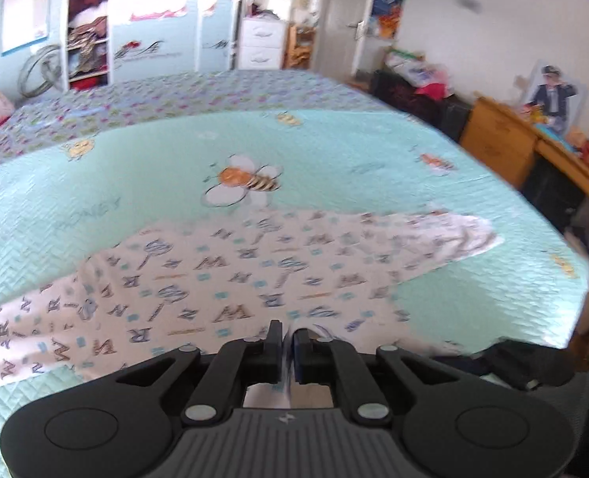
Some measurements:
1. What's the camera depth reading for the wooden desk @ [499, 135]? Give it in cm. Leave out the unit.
120.2
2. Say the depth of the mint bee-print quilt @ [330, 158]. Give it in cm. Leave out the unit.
64.7
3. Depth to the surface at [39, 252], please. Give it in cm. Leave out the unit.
31.6
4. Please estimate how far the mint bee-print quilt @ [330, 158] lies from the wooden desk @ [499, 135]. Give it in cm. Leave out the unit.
120.6
